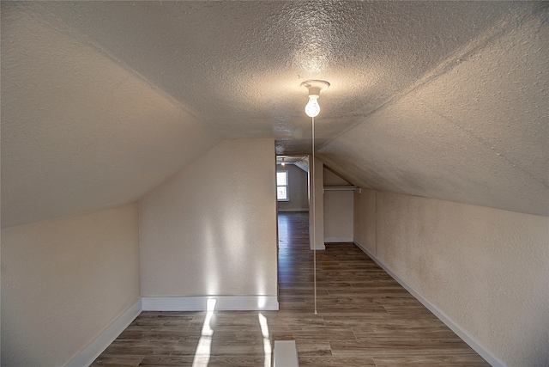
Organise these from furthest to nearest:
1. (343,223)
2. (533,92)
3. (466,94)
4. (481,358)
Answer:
(343,223), (481,358), (466,94), (533,92)

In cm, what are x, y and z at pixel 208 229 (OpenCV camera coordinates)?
(-74, 51, 293)

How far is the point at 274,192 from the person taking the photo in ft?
9.55

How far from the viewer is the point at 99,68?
90 centimetres

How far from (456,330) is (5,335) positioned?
11.0 feet

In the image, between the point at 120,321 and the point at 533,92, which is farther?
the point at 120,321

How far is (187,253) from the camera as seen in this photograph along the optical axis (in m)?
2.94

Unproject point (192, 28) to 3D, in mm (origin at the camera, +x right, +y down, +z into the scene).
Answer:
(-242, -456, 778)

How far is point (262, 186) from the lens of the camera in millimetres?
2904

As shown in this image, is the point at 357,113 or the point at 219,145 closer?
the point at 357,113

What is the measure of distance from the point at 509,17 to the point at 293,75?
2.29 ft

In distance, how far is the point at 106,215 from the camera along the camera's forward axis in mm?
2387

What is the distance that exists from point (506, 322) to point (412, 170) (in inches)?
50.2

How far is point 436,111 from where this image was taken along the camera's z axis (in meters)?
1.27

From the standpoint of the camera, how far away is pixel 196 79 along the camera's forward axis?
1146mm

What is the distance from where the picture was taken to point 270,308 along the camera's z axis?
292cm

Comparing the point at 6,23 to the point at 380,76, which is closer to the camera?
the point at 6,23

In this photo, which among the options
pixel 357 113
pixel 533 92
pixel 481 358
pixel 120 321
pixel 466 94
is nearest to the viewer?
pixel 533 92

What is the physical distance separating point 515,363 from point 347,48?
2409mm

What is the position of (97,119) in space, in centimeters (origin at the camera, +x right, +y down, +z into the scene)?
(-76, -28, 113)

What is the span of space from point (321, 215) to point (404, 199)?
2014 millimetres

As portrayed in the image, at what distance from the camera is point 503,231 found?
1.91 m

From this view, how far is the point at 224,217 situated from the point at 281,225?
5.01 m
